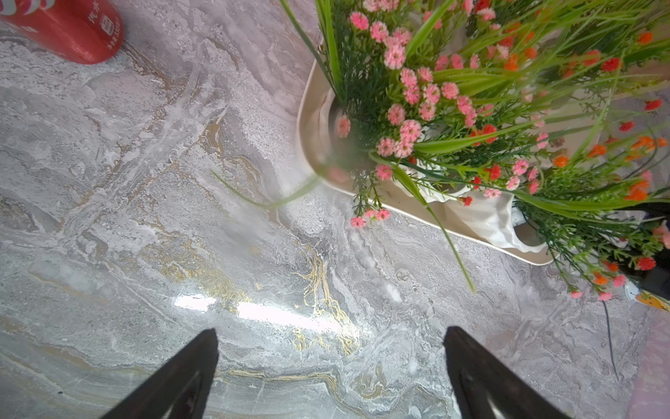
farther from lens, point column 460, row 146 or point column 236, row 114:
point column 236, row 114
farther from camera (point column 82, row 83 vs point column 147, row 369):
point column 147, row 369
point column 396, row 25 depth (mm):
125
point column 329, row 22 vs point column 175, row 284 nearer camera:
point column 329, row 22
Euclidean distance point column 175, row 284 to point column 460, row 146 (mm):
283
distance point column 329, row 22 to point column 147, row 369 (mm):
338
point column 396, row 25 to point column 82, row 83 dist (mm):
276
